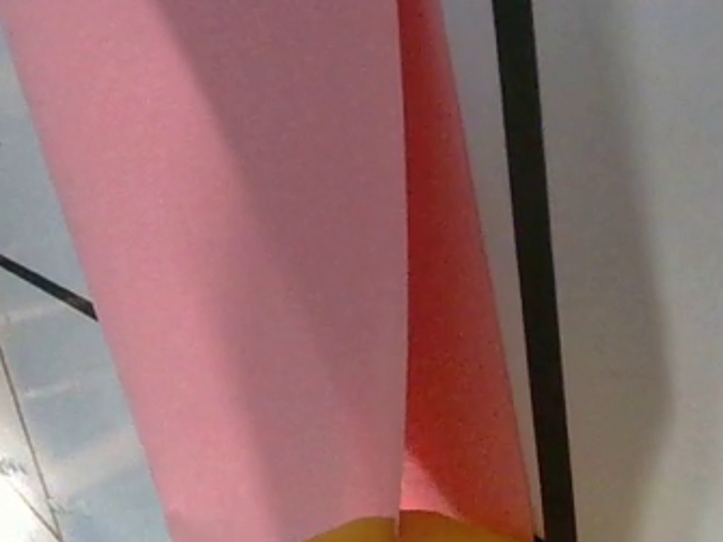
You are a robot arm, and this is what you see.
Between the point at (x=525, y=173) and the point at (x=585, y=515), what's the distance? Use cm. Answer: 3.2
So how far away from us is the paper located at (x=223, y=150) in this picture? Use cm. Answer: 10.3
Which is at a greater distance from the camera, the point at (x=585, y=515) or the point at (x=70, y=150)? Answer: point at (x=70, y=150)
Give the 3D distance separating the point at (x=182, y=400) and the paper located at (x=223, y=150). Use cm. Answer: 5.6
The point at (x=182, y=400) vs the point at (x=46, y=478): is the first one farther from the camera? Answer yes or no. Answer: No.
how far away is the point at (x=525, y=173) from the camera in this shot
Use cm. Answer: 6.9
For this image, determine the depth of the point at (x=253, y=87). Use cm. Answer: 9.4
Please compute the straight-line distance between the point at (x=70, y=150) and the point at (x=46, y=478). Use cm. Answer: 14.4
